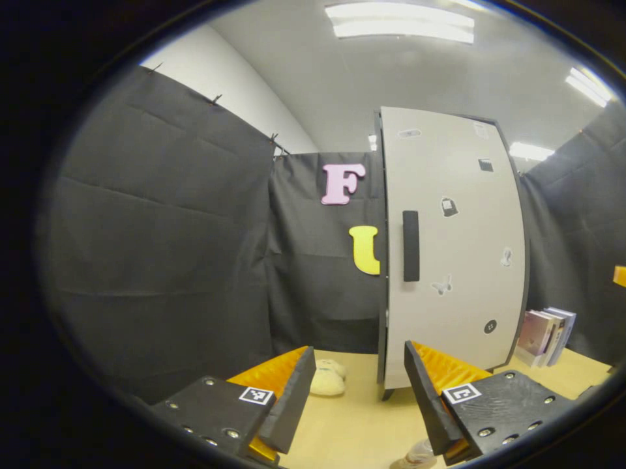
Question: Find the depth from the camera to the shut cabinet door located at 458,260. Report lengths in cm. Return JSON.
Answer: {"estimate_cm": 41.4}

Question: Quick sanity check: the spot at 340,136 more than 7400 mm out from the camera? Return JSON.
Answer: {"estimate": false}

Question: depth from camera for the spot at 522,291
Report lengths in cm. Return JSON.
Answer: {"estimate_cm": 33.0}

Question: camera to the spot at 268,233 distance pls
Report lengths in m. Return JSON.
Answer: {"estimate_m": 1.384}

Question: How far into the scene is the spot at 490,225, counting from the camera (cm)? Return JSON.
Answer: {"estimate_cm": 39.1}

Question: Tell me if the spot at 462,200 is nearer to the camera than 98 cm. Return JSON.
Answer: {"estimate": true}

